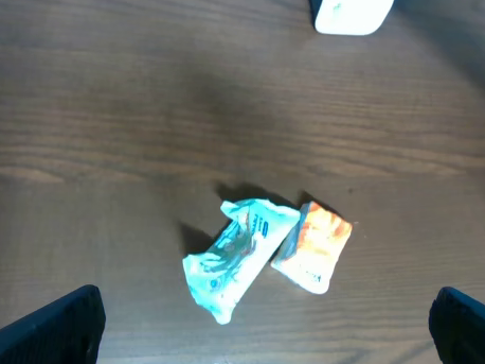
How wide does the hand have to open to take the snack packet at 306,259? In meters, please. 0.051 meters
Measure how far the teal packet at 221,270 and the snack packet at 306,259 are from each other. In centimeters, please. 7.8 centimeters
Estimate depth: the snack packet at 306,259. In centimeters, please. 31.7 centimeters
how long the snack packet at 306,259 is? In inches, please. 2.9 inches
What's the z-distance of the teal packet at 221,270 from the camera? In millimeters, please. 296 millimeters
